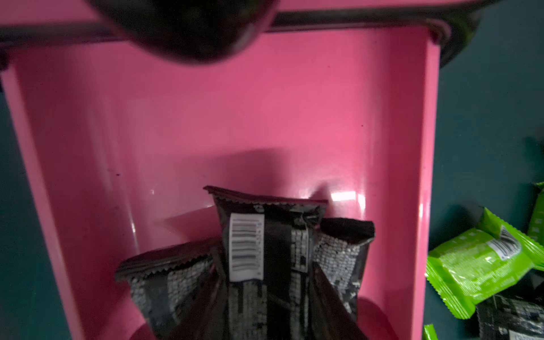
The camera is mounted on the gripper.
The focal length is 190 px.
Which one is more distant from the lens: the black packet at [247, 244] or the spot at [344, 223]? -> The spot at [344, 223] is more distant.
What depth does the camera see the open drawer at [294, 103] at? -> It's 0.103m away.
Checking: how far is the spot at [371, 134] from my camera right now? -> Approximately 0.107m.
What is the distance between the camera and the spot at [65, 264]? -> 0.087m, roughly.
I want to know how far the spot at [101, 296] is from the camera. -> It's 0.101m away.
I'd like to know the distance between the spot at [179, 176] and the spot at [371, 134]. -> Close to 0.110m.
